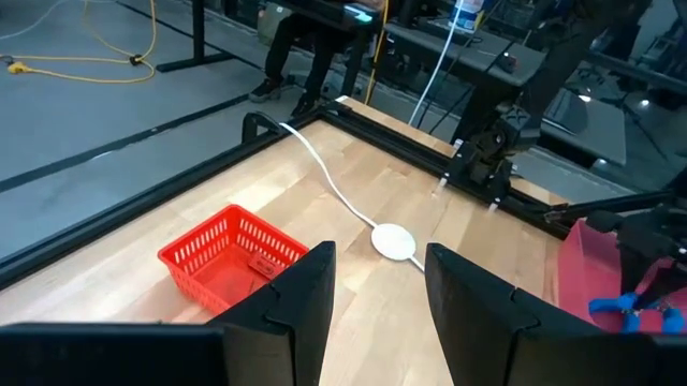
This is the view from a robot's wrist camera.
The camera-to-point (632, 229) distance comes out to 0.439 m.
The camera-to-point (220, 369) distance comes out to 0.036 m.
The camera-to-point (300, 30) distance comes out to 2.641 m.
